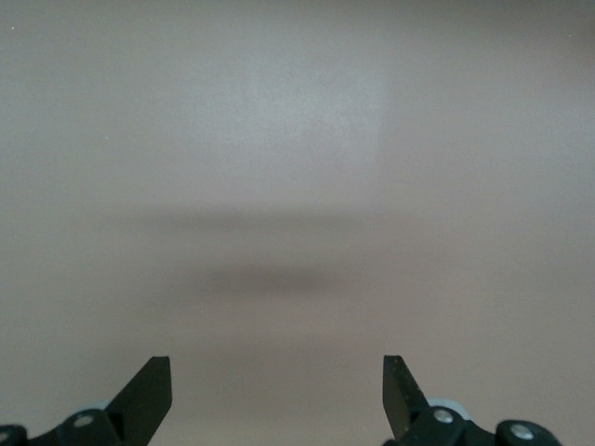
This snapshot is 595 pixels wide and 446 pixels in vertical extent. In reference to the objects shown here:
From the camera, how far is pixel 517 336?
1.968 feet

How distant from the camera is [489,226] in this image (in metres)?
0.56

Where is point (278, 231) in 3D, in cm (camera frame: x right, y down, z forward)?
(-3.3, 0.7, 54.0)

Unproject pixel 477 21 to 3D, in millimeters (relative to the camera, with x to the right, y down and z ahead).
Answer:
(248, -288, 500)

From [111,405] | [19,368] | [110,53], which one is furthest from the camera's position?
[19,368]

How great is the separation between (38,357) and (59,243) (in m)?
0.19

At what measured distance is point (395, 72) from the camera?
1.663 feet

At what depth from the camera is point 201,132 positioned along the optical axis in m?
0.51

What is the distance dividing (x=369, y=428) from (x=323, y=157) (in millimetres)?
465

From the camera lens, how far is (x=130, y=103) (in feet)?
1.61

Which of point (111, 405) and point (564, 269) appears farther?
point (564, 269)

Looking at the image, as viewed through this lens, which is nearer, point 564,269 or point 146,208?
point 146,208

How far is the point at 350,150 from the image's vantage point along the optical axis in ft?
1.72

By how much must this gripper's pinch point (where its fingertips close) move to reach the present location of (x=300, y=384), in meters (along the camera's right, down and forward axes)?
(0.011, 0.196, 0.425)

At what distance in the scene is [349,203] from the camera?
21.21 inches

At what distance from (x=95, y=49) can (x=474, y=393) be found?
0.79m

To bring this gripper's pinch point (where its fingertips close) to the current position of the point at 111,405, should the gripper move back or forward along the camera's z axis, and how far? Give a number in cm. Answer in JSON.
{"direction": "back", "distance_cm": 4.9}

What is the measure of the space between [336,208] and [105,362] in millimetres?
433

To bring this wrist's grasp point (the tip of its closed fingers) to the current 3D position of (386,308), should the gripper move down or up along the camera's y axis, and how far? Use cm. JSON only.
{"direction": "down", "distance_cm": 6.8}

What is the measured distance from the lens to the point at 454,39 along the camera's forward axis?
503 mm

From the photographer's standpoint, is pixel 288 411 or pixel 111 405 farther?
pixel 288 411

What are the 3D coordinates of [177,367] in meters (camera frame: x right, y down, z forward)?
(-0.196, 0.223, 0.569)

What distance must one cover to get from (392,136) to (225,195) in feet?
0.85

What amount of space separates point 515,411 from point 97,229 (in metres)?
0.75

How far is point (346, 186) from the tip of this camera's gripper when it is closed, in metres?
0.40

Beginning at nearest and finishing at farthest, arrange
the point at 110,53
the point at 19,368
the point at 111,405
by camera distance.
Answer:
the point at 111,405 → the point at 110,53 → the point at 19,368

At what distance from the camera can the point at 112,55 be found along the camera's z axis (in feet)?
1.57
